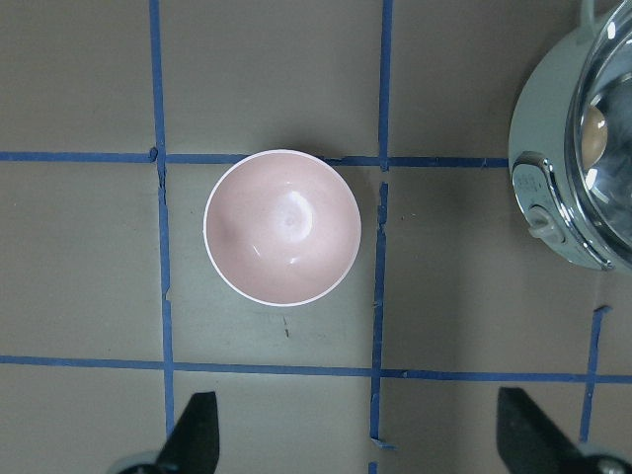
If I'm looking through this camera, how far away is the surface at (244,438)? 54.0 centimetres
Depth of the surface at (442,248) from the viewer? 49.4 centimetres
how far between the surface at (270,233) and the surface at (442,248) 18.6 centimetres
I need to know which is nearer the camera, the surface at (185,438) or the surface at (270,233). the surface at (185,438)
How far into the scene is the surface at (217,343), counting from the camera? 52.2 centimetres
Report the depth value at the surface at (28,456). 55.5 centimetres
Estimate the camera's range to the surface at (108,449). 54.9 centimetres
